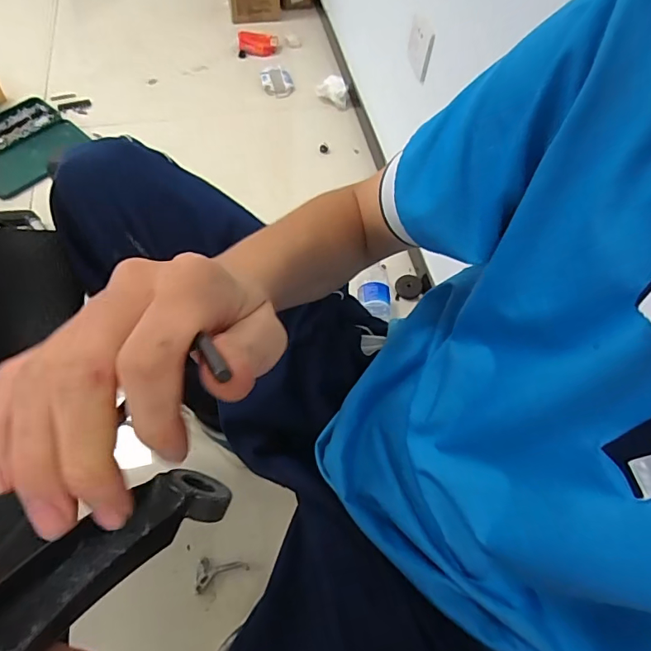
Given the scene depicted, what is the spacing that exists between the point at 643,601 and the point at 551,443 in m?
0.09

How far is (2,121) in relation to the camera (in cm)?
114.5

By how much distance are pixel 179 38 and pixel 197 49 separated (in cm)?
7.5

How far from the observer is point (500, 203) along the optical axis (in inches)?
11.38

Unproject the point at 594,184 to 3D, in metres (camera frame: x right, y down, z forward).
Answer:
(0.135, -0.071, 0.239)

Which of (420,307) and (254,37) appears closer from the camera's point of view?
(420,307)

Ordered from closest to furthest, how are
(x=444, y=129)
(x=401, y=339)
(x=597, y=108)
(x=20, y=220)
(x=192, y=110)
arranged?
1. (x=597, y=108)
2. (x=444, y=129)
3. (x=401, y=339)
4. (x=20, y=220)
5. (x=192, y=110)

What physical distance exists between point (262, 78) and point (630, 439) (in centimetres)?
126.0

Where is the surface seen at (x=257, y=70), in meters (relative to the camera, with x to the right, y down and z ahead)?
(-0.192, -0.719, 1.345)

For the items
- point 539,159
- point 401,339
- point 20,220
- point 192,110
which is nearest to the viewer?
point 539,159

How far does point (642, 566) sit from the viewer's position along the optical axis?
0.738 ft

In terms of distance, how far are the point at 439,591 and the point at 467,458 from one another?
10.1 cm

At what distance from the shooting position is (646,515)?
235 mm

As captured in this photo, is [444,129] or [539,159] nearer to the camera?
[539,159]

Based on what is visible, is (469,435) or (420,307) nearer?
(469,435)

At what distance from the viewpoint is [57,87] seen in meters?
1.25

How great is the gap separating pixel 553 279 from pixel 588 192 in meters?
0.05

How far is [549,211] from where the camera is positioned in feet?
0.86

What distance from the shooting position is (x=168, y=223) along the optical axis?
16.66 inches

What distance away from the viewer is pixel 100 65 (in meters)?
1.25

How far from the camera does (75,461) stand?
141 millimetres

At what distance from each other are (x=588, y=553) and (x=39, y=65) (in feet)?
6.29

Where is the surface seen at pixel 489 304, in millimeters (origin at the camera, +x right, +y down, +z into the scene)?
(112, -14, 327)
